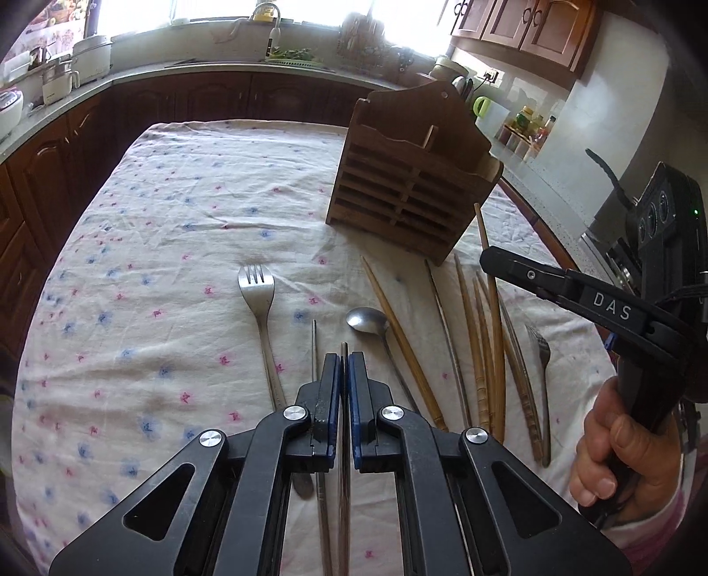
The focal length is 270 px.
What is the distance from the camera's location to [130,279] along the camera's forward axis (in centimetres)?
18.5

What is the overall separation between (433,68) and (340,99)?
2.499ft

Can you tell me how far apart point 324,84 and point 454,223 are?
110.0cm

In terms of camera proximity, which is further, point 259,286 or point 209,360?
point 259,286

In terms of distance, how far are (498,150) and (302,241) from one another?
2.718 ft

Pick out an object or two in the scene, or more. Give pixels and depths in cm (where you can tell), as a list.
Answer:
- metal chopstick (343, 443)
- dish rack (367, 40)
- cloth-covered worktop (177, 221): 23.9 cm

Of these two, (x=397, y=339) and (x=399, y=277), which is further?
(x=399, y=277)

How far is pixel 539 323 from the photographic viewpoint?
289 millimetres

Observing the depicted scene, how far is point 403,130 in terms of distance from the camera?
0.249 metres

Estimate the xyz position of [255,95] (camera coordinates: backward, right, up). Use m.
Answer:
(-0.933, -0.373, 0.853)

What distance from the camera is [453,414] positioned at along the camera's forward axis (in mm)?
190

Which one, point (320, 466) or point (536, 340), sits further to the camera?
point (536, 340)

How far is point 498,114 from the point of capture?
2.769 feet

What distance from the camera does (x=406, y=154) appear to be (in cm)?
21.8

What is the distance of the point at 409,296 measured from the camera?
255 millimetres

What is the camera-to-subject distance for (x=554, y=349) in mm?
269

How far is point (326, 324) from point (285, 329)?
0.106 ft

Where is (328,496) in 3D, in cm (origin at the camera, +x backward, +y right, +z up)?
(-13.4, -0.8, -12.7)
